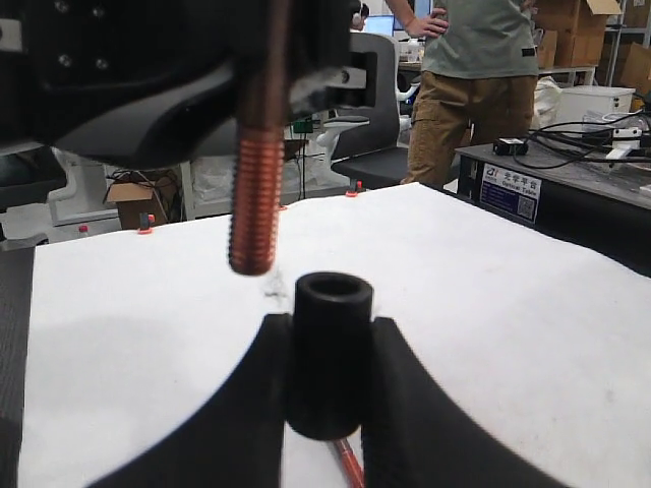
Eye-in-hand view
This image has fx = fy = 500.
Question: More than 130cm between the camera and the spot at pixel 344,227?
A: No
B: Yes
Answer: A

Question: Is the camera closer to the spot at pixel 603,328 than to the spot at pixel 98,43?
A: Yes
B: No
Answer: B

Question: What is the Euclidean distance between the black sleeve at 332,350 and the spot at pixel 603,328?
A: 122.8cm
B: 75.0cm
C: 45.8cm
Answer: C

Question: As seen in the photo, which lies farther from the camera: the black sleeve at 332,350 or the spot at pixel 526,201?
A: the black sleeve at 332,350
B: the spot at pixel 526,201
Answer: B

Question: 6cm — is the spot at pixel 323,383 closer than that to the camera?
A: Yes
B: No
Answer: B

